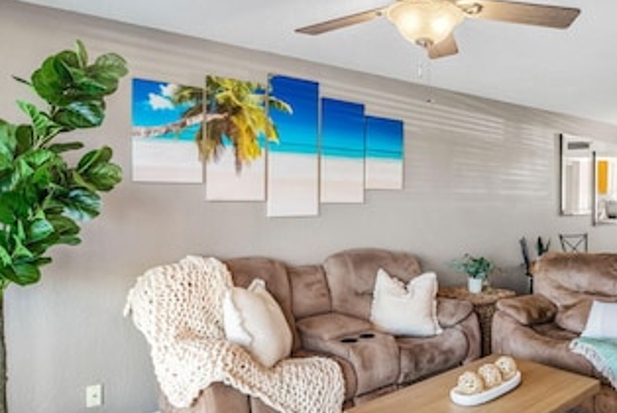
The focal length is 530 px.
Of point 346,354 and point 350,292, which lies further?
point 350,292

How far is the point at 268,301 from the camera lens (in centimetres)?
310

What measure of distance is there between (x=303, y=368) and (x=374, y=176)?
74.2 inches

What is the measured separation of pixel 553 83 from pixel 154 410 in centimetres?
388

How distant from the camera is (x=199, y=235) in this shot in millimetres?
3505

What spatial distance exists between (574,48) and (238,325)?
2.76 meters

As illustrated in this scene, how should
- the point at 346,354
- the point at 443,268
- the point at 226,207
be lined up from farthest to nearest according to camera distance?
the point at 443,268 → the point at 226,207 → the point at 346,354

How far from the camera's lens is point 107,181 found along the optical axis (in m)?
2.59

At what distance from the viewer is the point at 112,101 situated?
3.31m

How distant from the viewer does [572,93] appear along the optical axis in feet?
15.1

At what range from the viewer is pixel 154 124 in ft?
11.1

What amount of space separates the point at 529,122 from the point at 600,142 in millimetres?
1574

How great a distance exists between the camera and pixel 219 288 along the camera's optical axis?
3181 millimetres

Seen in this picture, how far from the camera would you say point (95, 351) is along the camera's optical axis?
10.5 feet

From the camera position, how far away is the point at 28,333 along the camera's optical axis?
3047 mm

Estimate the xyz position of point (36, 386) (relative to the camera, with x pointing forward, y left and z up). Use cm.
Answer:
(306, 134, -93)

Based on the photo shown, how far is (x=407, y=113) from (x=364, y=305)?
1706 millimetres

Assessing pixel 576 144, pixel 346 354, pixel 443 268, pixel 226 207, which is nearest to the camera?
pixel 346 354

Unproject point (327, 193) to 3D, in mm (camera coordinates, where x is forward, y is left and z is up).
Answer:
(3972, -172, 89)

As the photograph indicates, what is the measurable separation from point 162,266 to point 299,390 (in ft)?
3.58

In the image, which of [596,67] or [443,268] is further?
[443,268]

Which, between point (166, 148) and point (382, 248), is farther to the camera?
point (382, 248)

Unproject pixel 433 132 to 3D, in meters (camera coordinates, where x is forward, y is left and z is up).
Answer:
(4.59, -1.13, 0.65)
